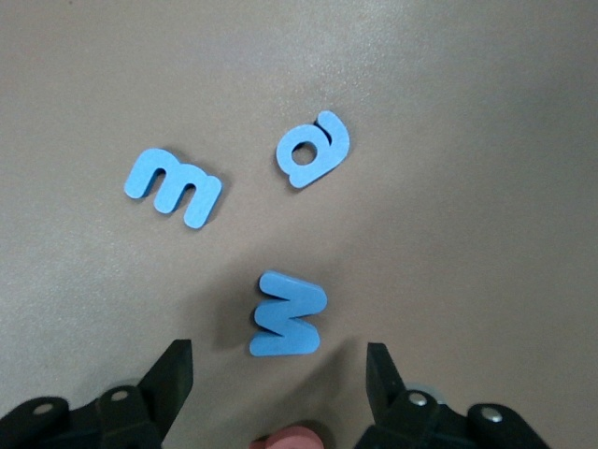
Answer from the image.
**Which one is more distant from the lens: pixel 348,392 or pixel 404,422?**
Pixel 348,392.

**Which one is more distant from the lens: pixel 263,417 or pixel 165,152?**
Pixel 263,417.

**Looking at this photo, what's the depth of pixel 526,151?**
0.172 m.

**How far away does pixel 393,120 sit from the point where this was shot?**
0.165 m.

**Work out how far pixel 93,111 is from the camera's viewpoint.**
0.152 m.

